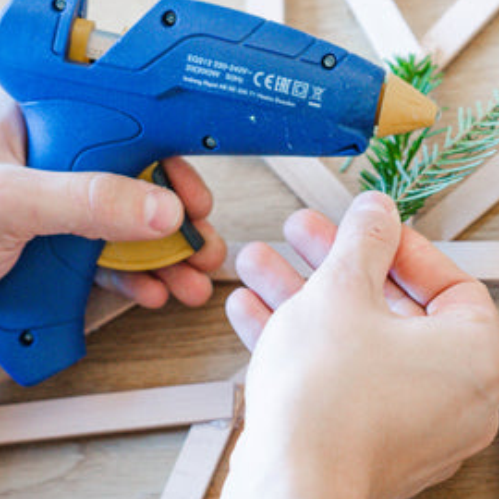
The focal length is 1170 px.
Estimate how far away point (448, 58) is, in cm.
55.7
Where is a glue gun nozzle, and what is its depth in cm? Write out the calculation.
Position in the image: (403, 108)
Edge pixels: (379, 98), (435, 119)
Apparent size = sqrt((435 - 379)^2 + (119 - 98)^2) = 60 px
Physical size: about 2.4 cm
Distance = focal length * physical size / apparent size = 1170 * 2.4 / 60 = 46.8 cm
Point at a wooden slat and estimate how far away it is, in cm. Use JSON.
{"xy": [483, 259], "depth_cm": 52.6}
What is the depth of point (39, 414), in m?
0.536
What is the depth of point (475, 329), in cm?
44.6
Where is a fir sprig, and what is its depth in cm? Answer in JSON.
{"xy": [451, 152], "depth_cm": 50.6}
